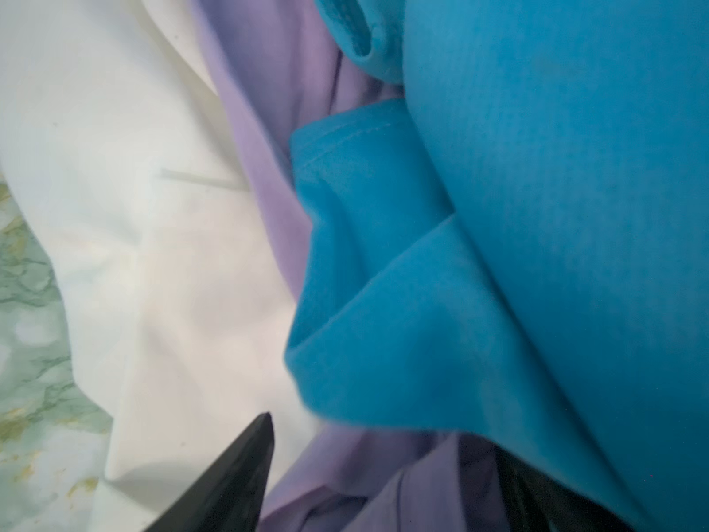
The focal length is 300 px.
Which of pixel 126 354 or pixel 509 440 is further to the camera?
pixel 126 354

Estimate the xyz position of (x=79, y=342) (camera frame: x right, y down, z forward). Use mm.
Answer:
(-121, 31, 147)

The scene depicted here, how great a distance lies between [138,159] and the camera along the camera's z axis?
12.5 cm

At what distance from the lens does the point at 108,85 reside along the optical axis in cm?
11.8

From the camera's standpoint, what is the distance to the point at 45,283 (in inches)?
8.03

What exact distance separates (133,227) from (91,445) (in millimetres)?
156

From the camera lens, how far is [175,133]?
12.1 centimetres

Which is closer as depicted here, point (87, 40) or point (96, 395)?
point (87, 40)

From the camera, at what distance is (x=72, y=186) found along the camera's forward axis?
127 mm

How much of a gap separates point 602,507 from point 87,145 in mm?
182

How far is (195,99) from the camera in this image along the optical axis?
4.65 inches

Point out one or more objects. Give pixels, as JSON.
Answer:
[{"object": "blue cloth", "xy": [581, 231]}]

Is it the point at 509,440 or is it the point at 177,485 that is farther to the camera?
the point at 177,485

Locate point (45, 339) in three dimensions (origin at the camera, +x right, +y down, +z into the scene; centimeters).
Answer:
(-18.7, 4.2, 20.5)

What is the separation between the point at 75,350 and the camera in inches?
5.81

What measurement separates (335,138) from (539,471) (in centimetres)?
9.6

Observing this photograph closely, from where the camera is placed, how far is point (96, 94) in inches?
4.66

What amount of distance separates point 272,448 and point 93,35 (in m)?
0.147
